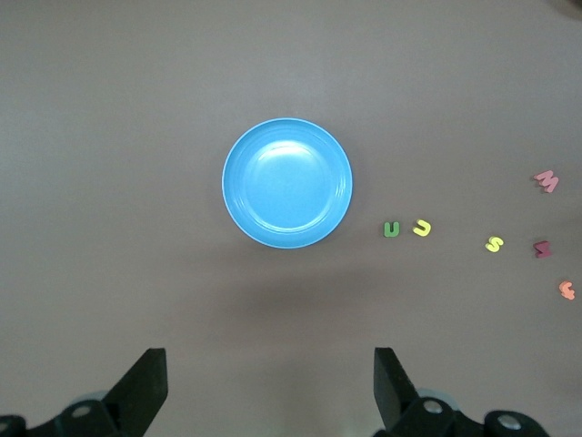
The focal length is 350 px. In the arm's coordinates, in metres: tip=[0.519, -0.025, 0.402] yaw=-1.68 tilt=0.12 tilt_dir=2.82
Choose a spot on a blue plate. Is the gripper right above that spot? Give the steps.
Blue plate: at (287, 172)
Where the gripper would land: (293, 209)
Error right in the image ~ -0.008 m
Error up in the image ~ 0.057 m
Image right, in the arm's axes = (cos(yaw), sin(yaw)) = (cos(-1.68), sin(-1.68)) = (-0.109, -0.994)
Image up, in the arm's axes = (-sin(yaw), cos(yaw)) = (0.994, -0.109)
Move = error right * image right + error up * image up = -0.008 * (-0.109, -0.994) + 0.057 * (0.994, -0.109) = (0.058, 0.002) m
Target = tip + move = (0.519, -0.025) + (0.058, 0.002) = (0.577, -0.023) m
Length of the move = sqrt(0.058**2 + 0.002**2) = 0.058 m
Lined up (within 0.02 m)? 0.058 >= 0.02, so no
